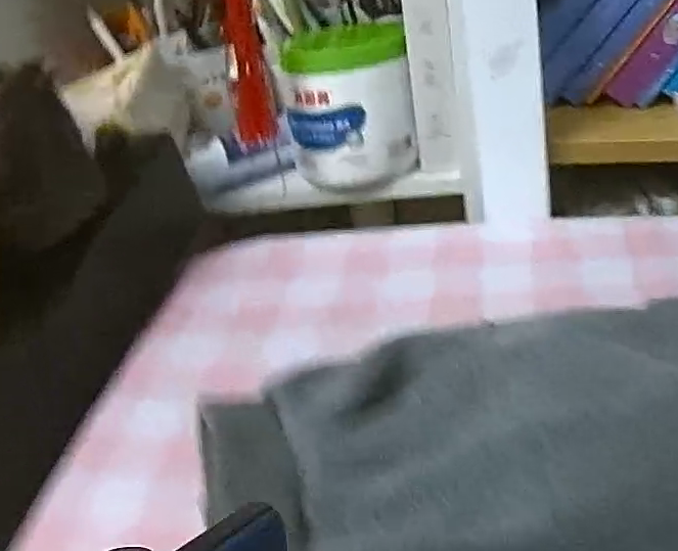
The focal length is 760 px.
[INFO] foreground pick, the point at (243, 48) vs the black case at (36, 356): the black case at (36, 356)
[INFO] the point at (481, 550) depth estimate: 20.3 centimeters
[INFO] line length the black case at (36, 356) to the point at (324, 203): 25.8 centimeters
[INFO] the point at (291, 386) behind the point at (456, 537) (depth): 8.1 centimeters
[INFO] 3D distance between the point at (243, 48) and the point at (481, 550): 34.7 centimeters
[INFO] measured depth of the point at (424, 320): 36.6 centimeters
